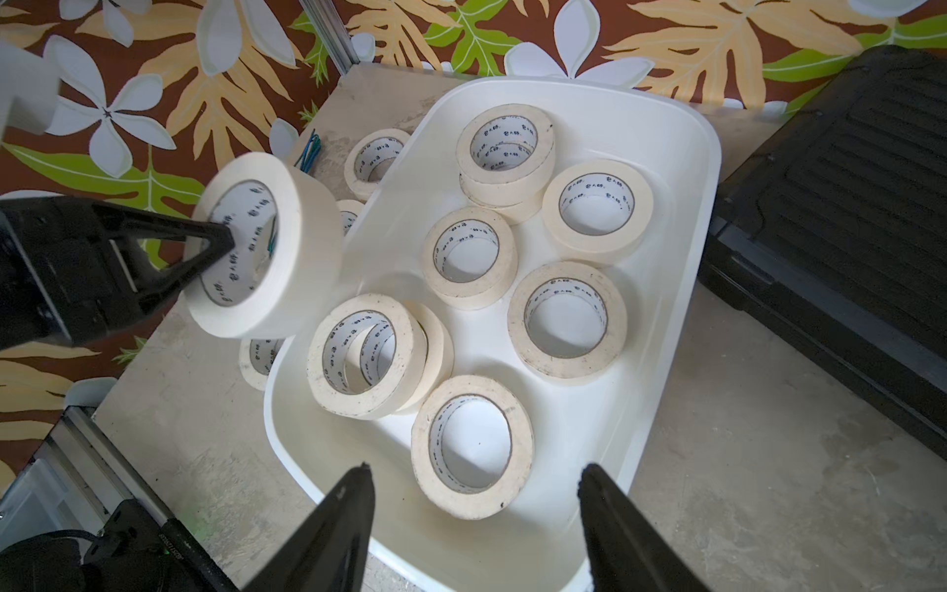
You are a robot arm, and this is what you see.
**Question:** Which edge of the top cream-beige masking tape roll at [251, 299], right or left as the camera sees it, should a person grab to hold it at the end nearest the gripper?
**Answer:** Right.

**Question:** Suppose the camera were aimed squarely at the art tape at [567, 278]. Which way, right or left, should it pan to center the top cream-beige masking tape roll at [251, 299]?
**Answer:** Left.

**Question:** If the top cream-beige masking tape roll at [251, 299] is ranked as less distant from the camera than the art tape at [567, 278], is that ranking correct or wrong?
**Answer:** Correct.

